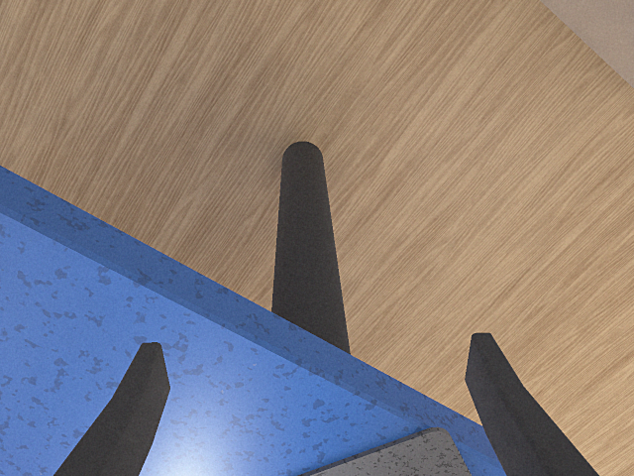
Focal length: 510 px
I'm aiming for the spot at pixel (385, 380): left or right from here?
Right.

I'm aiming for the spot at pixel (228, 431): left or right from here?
Left.

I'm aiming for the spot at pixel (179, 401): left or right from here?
Left.

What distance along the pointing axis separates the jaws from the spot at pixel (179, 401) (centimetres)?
4.6 centimetres.

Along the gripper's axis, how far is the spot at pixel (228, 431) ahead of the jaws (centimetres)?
4.6 centimetres.

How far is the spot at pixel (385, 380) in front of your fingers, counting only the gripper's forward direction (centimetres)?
6.8 centimetres.

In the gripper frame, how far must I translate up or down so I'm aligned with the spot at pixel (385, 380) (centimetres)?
7.3 centimetres down.

